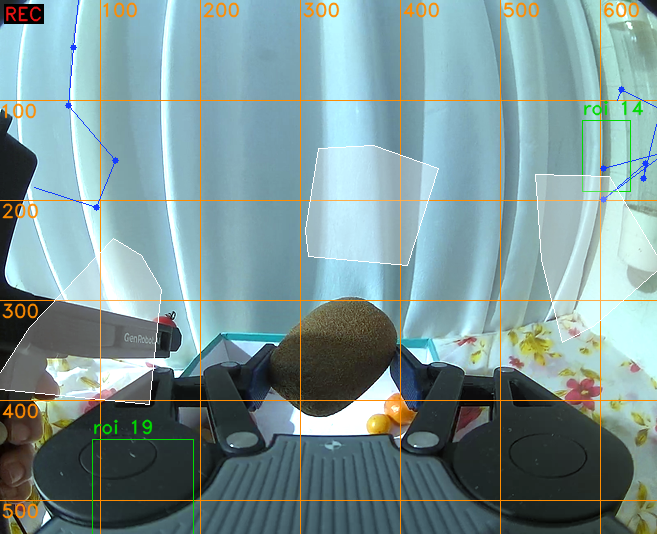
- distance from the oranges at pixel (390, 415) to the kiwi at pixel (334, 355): 28.9 centimeters
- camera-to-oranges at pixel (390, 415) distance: 35.4 centimeters
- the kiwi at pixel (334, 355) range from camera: 11.5 centimeters
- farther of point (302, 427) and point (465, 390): point (302, 427)
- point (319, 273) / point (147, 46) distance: 43.6 centimeters
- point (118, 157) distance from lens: 33.4 centimeters
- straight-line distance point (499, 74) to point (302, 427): 55.9 centimeters
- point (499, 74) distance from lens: 31.2 centimeters
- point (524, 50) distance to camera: 28.2 centimeters
